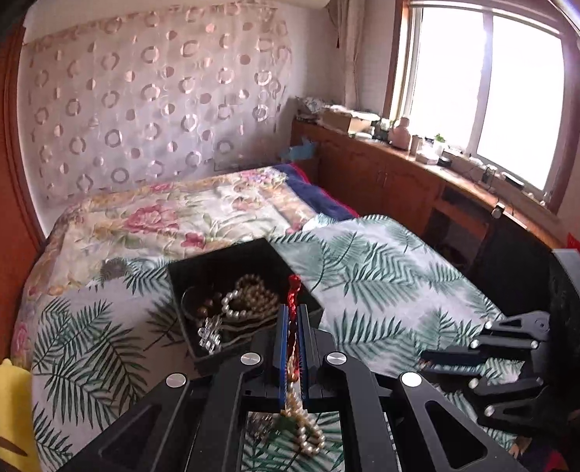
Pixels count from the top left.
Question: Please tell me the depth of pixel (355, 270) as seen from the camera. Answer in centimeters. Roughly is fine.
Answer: 35 cm.

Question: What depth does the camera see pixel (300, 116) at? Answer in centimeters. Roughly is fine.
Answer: 209 cm.

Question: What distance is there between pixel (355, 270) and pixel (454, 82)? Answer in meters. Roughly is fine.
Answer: 1.87 m.

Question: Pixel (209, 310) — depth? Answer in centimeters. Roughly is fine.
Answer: 25 cm.

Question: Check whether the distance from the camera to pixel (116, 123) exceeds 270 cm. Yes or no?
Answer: No.

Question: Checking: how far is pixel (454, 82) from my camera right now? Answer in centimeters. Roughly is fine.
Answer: 120 cm.

